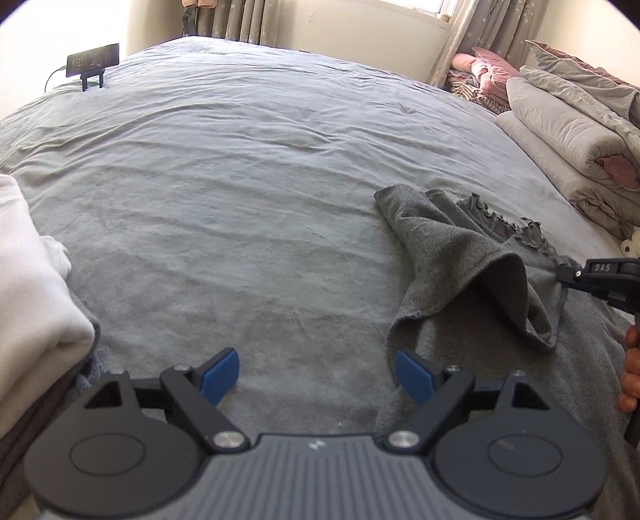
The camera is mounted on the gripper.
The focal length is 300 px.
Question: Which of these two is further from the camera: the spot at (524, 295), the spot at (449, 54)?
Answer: the spot at (449, 54)

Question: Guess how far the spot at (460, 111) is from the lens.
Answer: 82.3 centimetres

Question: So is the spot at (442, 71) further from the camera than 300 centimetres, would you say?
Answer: nope

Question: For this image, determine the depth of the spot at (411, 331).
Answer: 18.6 centimetres

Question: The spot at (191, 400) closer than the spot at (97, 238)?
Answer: yep

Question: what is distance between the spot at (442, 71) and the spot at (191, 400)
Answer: 235.6 centimetres

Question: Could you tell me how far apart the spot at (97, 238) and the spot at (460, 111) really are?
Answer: 107.9 centimetres

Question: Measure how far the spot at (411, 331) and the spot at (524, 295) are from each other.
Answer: 9.5 centimetres

